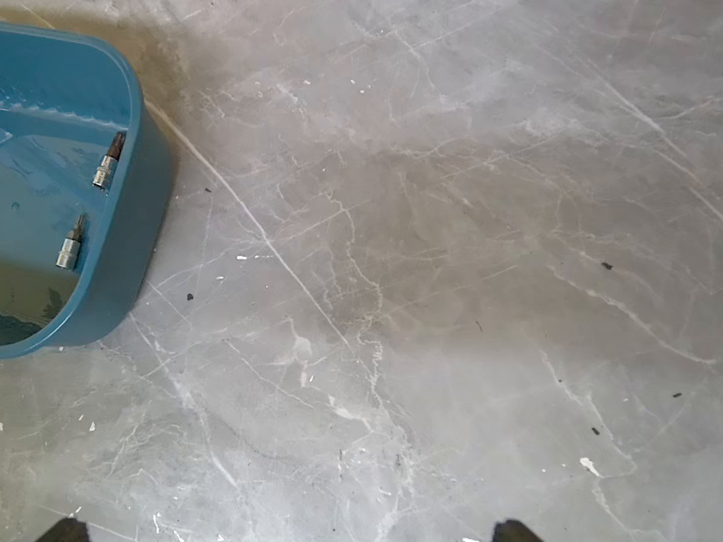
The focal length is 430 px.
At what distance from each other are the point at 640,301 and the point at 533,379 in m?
0.066

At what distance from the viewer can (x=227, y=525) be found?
0.222 meters

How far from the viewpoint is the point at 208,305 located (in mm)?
250

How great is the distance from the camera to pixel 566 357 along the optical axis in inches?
9.71

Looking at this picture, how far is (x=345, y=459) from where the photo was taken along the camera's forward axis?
0.760ft

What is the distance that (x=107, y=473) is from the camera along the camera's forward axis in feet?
0.742

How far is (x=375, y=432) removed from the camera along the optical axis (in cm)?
23.6

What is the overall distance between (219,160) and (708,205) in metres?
0.272

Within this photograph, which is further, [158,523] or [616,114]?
[616,114]

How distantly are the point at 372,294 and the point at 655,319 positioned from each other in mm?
142

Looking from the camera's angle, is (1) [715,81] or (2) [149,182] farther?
(1) [715,81]

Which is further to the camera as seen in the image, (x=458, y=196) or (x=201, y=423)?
(x=458, y=196)

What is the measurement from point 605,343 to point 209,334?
0.702 feet

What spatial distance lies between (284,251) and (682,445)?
8.65 inches

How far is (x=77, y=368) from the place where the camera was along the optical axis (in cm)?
24.0

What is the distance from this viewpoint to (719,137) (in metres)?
0.275

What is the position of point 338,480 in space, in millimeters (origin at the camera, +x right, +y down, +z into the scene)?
(-14, 106, 229)

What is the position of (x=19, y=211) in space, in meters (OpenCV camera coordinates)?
(-0.237, -0.039, 0.261)

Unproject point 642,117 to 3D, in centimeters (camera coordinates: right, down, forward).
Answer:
(15.0, -7.8, 27.8)

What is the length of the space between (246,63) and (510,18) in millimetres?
166

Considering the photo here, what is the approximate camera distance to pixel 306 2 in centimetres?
30.0
